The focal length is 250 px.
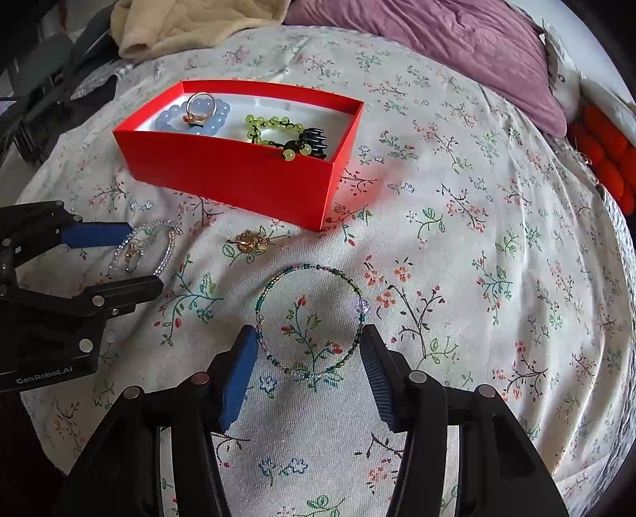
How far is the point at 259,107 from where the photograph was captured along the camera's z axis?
0.17 meters

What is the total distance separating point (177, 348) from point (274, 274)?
73 millimetres

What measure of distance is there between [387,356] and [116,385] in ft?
0.49

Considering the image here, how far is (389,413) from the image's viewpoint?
63 mm

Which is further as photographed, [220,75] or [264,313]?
[220,75]

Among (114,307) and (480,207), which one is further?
(480,207)

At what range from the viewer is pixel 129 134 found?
0.401 ft

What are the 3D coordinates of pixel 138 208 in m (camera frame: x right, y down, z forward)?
(-0.141, -0.049, 0.159)

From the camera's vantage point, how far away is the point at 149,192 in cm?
16.7

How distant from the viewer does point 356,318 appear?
0.13 meters

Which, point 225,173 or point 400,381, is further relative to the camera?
point 225,173

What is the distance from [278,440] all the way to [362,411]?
0.04 meters

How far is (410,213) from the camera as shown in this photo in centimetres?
16.4

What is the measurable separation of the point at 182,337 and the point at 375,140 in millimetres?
233

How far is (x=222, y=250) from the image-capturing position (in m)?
0.15

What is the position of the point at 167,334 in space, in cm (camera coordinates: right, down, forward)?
(-8.3, 3.8, 12.0)

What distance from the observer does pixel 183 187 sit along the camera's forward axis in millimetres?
160

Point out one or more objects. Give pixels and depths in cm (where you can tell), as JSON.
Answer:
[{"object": "red box", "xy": [238, 175], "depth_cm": 13.4}, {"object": "green bead bangle", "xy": [278, 278]}, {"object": "clear bead bracelet", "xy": [169, 248]}, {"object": "beige blanket", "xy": [190, 28]}, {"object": "gold brooch", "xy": [249, 242], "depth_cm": 15.2}, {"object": "purple blanket", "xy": [417, 43]}]
